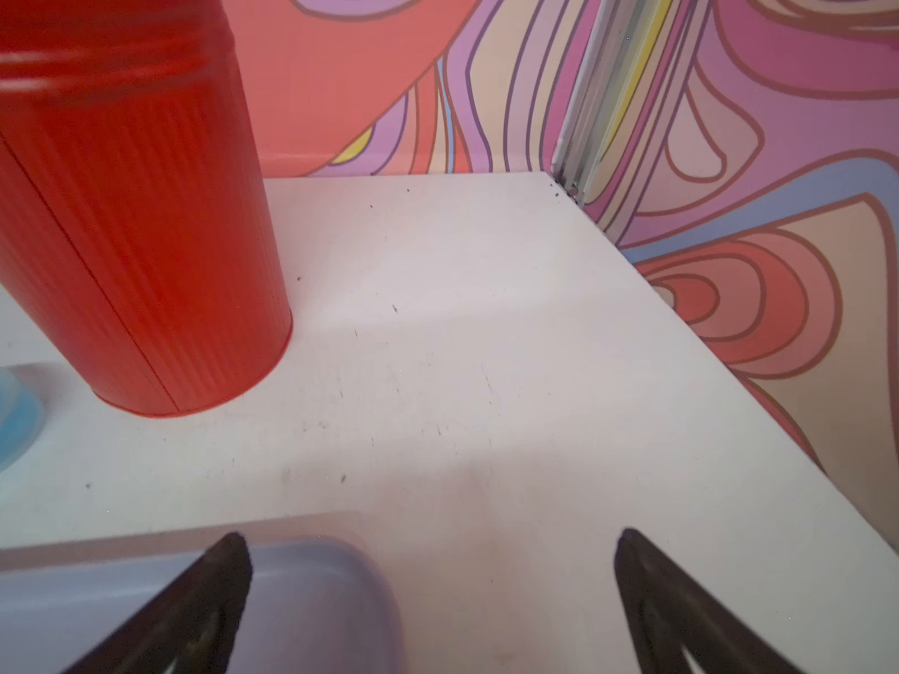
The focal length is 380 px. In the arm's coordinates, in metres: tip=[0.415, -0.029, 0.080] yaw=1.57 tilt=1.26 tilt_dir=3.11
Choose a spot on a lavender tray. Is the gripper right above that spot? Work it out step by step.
Lavender tray: pixel (89, 596)
Spot straight below the gripper: (419, 619)
Gap right in the image ≈ -0.122 m
Gap up in the image ≈ 0.003 m
Image right, in the arm's axes = (cos(yaw), sin(yaw)) = (cos(1.57), sin(1.57)) = (0.001, 1.000)
Image up, in the arm's axes = (-sin(yaw), cos(yaw)) = (-1.000, 0.001)
Move = gap right × image right + gap up × image up = -0.122 × (0.001, 1.000) + 0.003 × (-1.000, 0.001) = (-0.003, -0.122) m
Target = tip + move = (0.415, -0.029) + (-0.003, -0.122) = (0.412, -0.151) m
Distance to move = √((-0.003)² + (-0.122)²) = 0.122 m
Lined up (within 0.02 m)? 0.122 ≥ 0.02, so no
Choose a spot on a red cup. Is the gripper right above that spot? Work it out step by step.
Red cup: pixel (105, 203)
Spot straight below the gripper: (419, 619)
Gap right in the image ≈ -0.114 m
Gap up in the image ≈ 0.083 m
Image right, in the arm's axes = (cos(yaw), sin(yaw)) = (cos(1.57), sin(1.57)) = (0.001, 1.000)
Image up, in the arm's axes = (-sin(yaw), cos(yaw)) = (-1.000, 0.001)
Move = gap right × image right + gap up × image up = -0.114 × (0.001, 1.000) + 0.083 × (-1.000, 0.001) = (-0.083, -0.114) m
Target = tip + move = (0.415, -0.029) + (-0.083, -0.114) = (0.332, -0.143) m
Distance to move = √((-0.083)² + (-0.114)²) = 0.141 m
Lined up (within 0.02 m)? 0.141 ≥ 0.02, so no
